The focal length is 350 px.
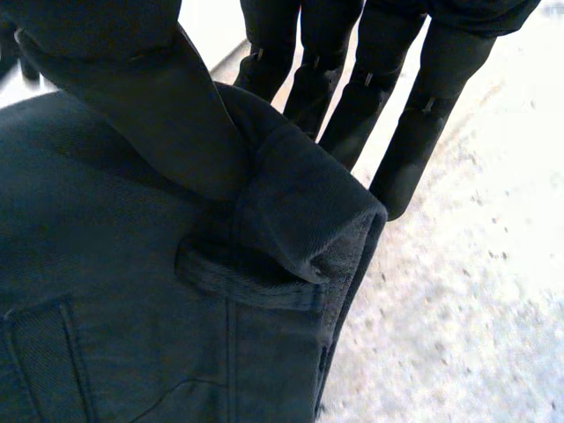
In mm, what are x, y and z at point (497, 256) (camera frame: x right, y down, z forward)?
(337, 74, 531)

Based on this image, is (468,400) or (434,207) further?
(434,207)

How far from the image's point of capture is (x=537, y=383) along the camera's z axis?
0.46 metres

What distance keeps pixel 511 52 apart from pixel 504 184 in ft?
0.89

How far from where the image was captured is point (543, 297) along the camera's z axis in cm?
49.3

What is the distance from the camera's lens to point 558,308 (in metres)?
0.48

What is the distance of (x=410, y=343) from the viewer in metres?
0.52

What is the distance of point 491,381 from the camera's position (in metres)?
0.48

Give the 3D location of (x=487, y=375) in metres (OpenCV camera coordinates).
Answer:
(0.291, 0.233, 0.479)

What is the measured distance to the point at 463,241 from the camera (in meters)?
0.55

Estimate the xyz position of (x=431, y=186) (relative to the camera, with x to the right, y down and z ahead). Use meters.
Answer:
(0.265, -0.039, 0.603)

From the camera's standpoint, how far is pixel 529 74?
618 mm

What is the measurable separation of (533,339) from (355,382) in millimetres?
255

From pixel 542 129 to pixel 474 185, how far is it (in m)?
0.15

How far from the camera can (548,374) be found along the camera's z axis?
0.46 m

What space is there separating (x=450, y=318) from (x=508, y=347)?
7.9 centimetres

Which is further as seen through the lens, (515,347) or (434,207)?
(434,207)

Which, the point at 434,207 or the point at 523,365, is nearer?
the point at 523,365

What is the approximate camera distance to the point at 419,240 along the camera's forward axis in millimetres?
576

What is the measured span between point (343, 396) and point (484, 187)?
1.330 feet

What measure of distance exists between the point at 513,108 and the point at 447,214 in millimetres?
230
